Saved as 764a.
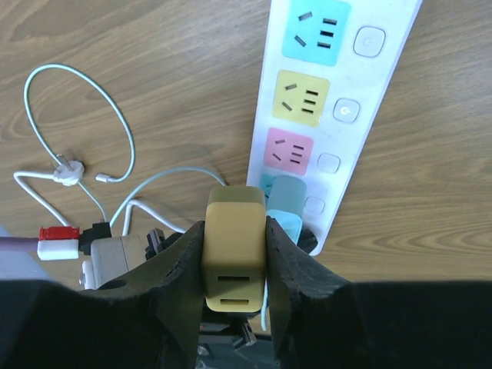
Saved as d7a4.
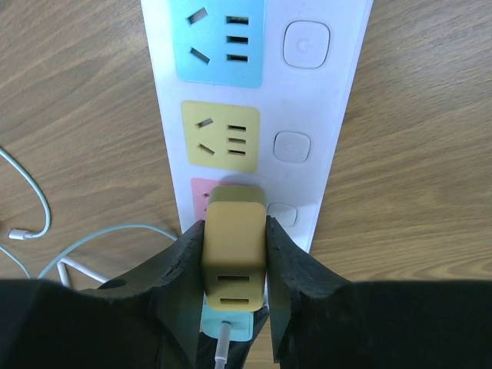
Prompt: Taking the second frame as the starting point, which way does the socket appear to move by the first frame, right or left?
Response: right

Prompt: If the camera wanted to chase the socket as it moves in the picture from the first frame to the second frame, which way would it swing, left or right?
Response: left

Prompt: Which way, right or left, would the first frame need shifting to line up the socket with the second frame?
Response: left

